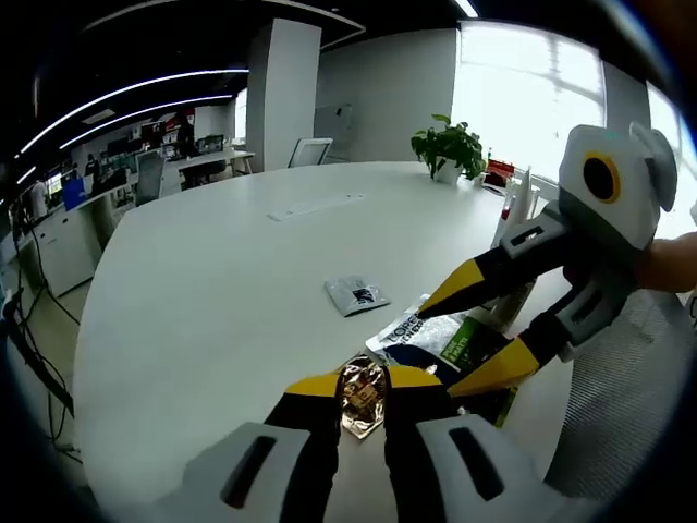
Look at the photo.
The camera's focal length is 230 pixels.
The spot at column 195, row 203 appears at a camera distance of 578 mm.
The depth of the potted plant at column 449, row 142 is 874 mm.
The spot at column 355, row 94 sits 2684 mm from the camera.
